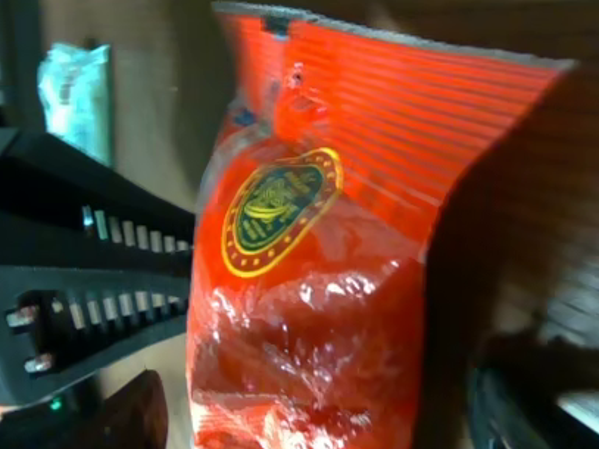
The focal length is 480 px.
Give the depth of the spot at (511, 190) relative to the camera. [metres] 0.081 metres
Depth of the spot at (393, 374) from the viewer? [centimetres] 7.8 centimetres
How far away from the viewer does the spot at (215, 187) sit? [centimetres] 10.2 centimetres
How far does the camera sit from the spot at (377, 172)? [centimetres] 8.3 centimetres
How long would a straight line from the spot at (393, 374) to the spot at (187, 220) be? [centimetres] 10.0 centimetres
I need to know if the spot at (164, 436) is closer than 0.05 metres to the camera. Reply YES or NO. NO
